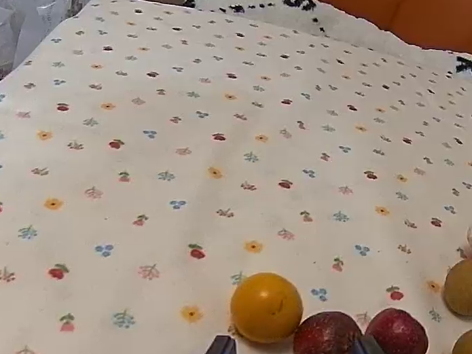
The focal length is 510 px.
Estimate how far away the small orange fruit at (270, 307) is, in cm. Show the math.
Real span ≈ 2.5 cm
Endpoints: (230, 307), (301, 307)
Apparent span = 301 - 230 = 71 px
Depth = focal length · real span / apparent span = 510 · 2.5 / 71 = 18.0 cm
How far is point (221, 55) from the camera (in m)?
0.355
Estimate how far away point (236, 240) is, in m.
0.216
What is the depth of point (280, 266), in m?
0.213
